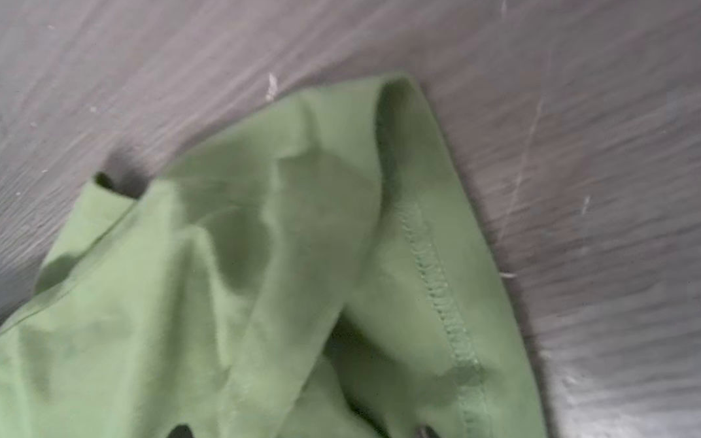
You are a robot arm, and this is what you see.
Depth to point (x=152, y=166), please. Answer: about 0.182 m
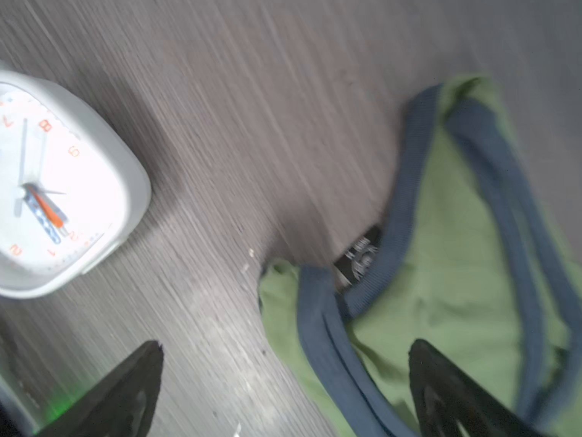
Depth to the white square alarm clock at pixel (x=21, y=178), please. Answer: about 0.122 m
